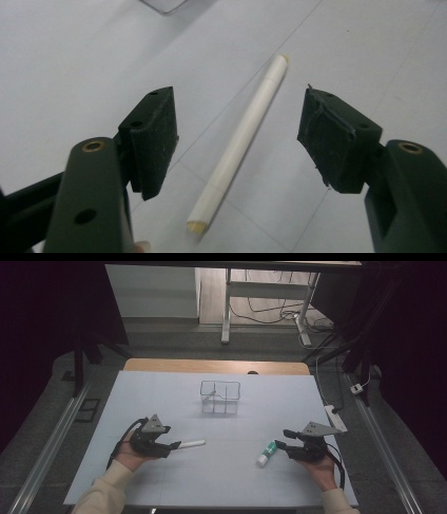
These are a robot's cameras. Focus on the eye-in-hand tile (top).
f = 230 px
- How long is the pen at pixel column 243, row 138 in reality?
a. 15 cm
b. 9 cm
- a
